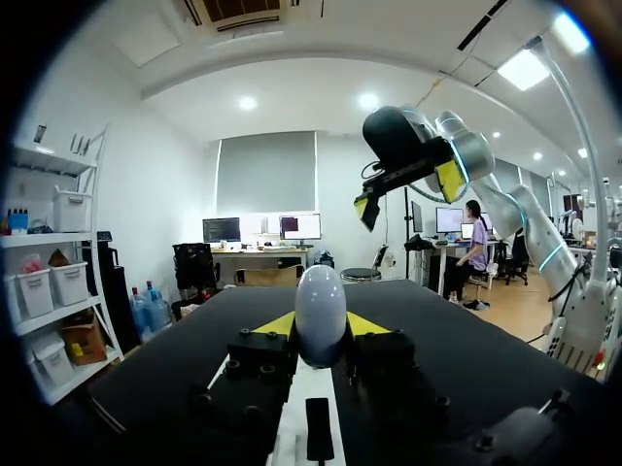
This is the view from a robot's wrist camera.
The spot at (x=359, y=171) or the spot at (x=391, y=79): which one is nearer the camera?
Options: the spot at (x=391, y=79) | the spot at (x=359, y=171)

the spot at (x=391, y=79)

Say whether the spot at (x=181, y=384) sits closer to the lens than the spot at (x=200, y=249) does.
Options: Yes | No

Yes

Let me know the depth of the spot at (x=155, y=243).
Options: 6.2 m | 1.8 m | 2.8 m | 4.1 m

1.8 m

